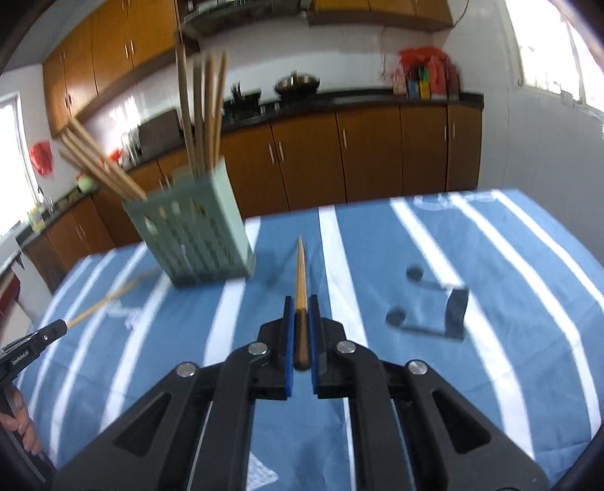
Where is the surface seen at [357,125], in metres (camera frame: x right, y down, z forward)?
(0.330, -0.701, 1.197)

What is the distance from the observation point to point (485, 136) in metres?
1.16

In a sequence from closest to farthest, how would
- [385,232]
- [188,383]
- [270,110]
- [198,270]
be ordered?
[188,383]
[198,270]
[385,232]
[270,110]

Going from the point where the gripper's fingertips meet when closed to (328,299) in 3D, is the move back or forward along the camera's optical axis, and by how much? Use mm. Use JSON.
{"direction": "forward", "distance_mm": 112}

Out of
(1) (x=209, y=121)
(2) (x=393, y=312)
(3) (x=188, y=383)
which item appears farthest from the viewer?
(2) (x=393, y=312)

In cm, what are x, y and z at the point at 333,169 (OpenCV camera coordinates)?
(19.5, -46.4, 135.0)

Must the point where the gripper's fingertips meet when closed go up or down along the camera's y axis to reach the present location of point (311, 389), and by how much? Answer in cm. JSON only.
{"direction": "down", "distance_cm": 8.0}

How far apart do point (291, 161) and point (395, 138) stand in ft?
2.18

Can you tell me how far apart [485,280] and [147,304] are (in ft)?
1.47

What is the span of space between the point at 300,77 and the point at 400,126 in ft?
2.27

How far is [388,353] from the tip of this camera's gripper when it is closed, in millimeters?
104

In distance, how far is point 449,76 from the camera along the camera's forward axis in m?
1.11

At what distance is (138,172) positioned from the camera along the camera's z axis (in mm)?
1199

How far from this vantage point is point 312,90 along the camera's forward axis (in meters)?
1.25

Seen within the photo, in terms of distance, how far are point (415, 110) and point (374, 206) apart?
4.025 feet

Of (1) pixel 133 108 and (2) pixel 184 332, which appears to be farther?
(1) pixel 133 108

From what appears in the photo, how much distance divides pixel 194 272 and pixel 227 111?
1.41 m

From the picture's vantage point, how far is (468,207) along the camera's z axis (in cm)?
33.7

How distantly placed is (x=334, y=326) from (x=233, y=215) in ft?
0.67

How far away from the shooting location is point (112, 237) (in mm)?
1446

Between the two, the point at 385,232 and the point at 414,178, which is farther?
the point at 414,178

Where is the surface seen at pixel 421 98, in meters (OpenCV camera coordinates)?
(0.792, -0.973, 1.151)

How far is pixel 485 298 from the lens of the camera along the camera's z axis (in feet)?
0.62

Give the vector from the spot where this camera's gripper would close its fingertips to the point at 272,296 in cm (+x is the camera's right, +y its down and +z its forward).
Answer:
(-3.4, 2.1, 12.8)

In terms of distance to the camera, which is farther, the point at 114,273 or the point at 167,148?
the point at 167,148

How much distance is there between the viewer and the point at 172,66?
1234 millimetres

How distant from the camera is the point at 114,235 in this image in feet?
4.71
